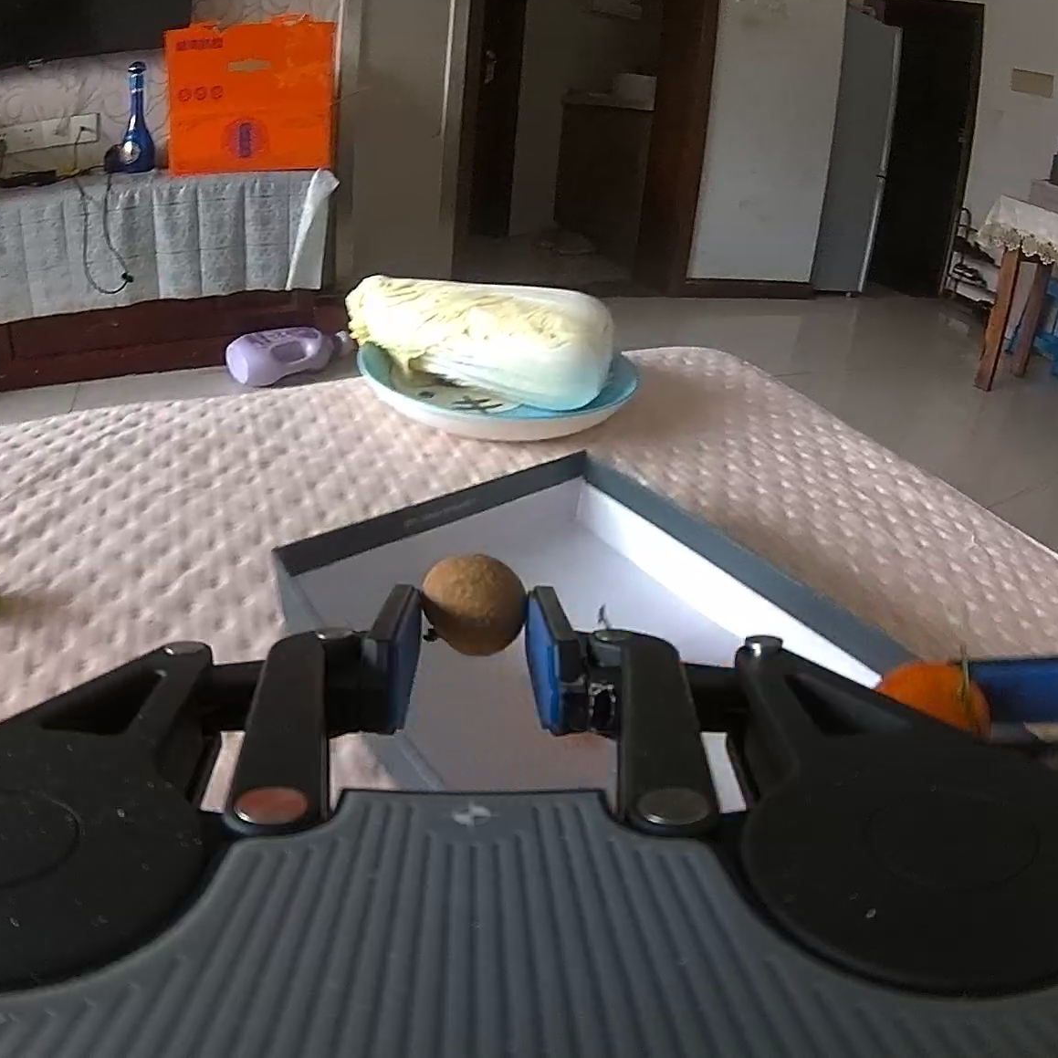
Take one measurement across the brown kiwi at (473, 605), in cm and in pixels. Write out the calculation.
True span ≈ 2.3 cm
Endpoints: (473, 554), (473, 654)
Apparent span = 654 − 554 = 100 px
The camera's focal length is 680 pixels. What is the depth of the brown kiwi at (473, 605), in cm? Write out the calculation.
Distance = focal length × true span ÷ apparent span = 680 × 2.3 ÷ 100 = 15.6 cm
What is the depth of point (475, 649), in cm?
15.0
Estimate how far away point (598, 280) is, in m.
2.825
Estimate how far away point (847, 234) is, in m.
2.948
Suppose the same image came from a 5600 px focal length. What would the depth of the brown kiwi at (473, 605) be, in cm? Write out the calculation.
Distance = focal length × true span ÷ apparent span = 5600 × 2.3 ÷ 100 = 128.8 cm
